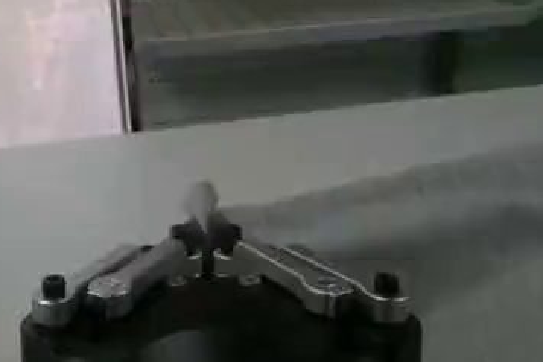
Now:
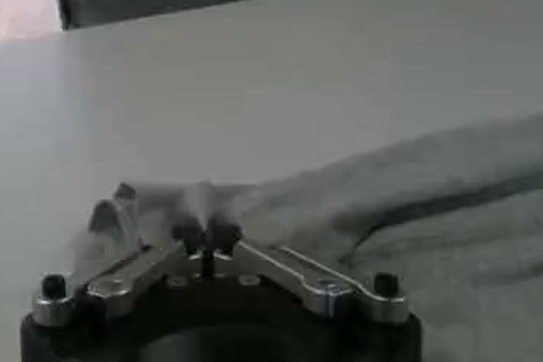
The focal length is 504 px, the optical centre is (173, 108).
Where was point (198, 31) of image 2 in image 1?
[304, 155]
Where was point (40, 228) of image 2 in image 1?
out of view
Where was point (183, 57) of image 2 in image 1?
[294, 198]
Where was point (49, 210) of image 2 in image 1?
out of view
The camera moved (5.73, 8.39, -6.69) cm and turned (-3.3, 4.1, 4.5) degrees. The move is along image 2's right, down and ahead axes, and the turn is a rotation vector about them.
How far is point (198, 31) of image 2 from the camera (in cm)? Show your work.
Match in image 1: (304, 155)
Lens distortion: small
With the camera's turn undone = (304, 155) rotated by (3.3, -4.1, -4.5) degrees = (268, 117)
Shift in y = 117 - 31 = 86 px
Pixels from centre = 117 - 108 = 9 px
Depth = (focal length * move down - pixels from centre * move ahead) / shift = (504 * 8.39 - 9 * (-6.69)) / 86 = (4228.56 - (-60.21)) / 86 = 4288.77 / 86 = 49.9 cm
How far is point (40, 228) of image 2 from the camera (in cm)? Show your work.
Match in image 1: out of view, so can't triangulate
Depth ≈ 24.9 cm
